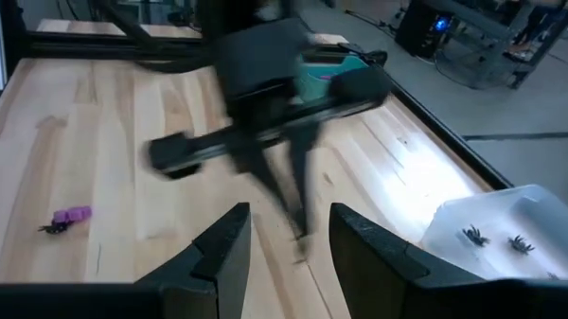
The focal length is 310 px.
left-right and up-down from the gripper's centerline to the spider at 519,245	right 320 mm and down 180 mm
